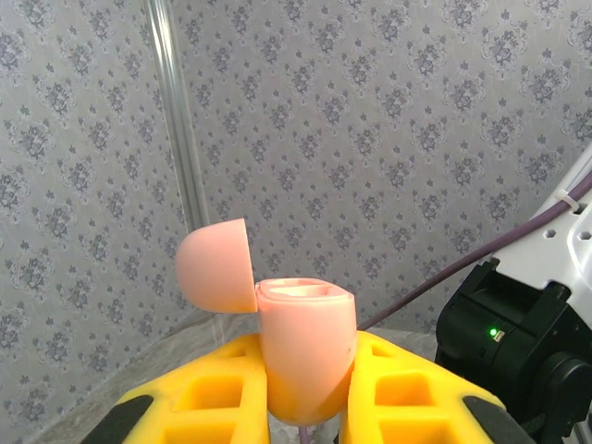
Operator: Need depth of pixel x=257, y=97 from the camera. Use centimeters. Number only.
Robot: 76.8
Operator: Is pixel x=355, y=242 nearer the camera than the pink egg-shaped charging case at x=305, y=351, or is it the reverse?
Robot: pink egg-shaped charging case at x=305, y=351
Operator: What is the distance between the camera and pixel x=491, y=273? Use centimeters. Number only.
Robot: 22.1
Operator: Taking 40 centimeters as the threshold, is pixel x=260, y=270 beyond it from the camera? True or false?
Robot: true
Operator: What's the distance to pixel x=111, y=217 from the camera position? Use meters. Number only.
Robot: 0.685
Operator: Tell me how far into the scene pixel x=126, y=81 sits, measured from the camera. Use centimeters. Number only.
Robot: 71.1
